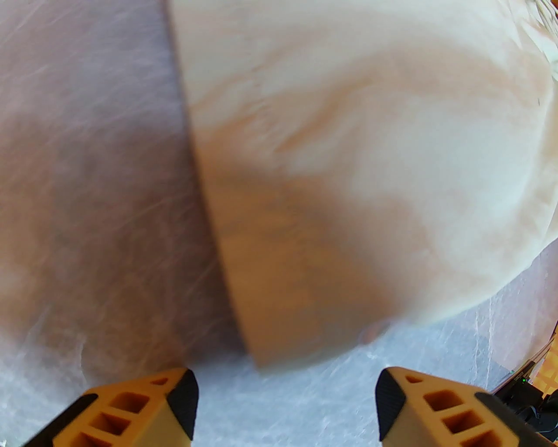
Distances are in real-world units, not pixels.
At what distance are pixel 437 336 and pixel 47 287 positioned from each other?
0.600ft

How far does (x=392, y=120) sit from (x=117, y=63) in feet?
0.299

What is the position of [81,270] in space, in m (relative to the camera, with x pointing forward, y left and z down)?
(0.072, 0.060, 0.012)

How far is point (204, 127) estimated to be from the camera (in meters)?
0.075

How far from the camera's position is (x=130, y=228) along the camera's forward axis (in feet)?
0.247

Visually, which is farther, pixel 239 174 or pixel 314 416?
pixel 314 416

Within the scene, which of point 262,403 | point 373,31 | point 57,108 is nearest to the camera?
point 57,108

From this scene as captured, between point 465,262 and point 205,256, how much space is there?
12.3 centimetres

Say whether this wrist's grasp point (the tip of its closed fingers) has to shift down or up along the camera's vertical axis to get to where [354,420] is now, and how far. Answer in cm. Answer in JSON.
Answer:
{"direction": "down", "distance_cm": 6.1}

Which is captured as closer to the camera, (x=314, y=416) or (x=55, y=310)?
(x=55, y=310)

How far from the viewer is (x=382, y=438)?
7.5cm

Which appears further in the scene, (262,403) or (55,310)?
(262,403)

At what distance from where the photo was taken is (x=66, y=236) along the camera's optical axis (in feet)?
0.223

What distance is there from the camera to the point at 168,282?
0.083m

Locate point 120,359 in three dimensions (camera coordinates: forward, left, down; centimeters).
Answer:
(8.3, 5.5, 4.5)

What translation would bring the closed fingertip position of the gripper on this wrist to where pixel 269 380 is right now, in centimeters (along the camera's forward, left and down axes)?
(1.4, -0.1, 1.3)

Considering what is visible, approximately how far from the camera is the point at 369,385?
0.130 metres

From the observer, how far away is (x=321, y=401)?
0.120 metres

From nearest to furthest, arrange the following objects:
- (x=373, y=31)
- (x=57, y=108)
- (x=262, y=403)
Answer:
(x=57, y=108), (x=373, y=31), (x=262, y=403)

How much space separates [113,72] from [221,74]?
3.2cm

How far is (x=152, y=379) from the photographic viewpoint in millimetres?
75

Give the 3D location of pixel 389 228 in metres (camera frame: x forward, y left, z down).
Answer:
(0.103, -0.041, -0.001)

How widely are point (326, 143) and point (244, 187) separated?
1.13 inches

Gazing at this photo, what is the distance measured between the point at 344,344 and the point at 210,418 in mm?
65

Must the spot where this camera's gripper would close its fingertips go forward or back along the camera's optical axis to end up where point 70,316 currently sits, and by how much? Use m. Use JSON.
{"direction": "back", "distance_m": 0.019}

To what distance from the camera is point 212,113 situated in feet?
0.245

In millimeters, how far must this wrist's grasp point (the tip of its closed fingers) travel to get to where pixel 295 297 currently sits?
27
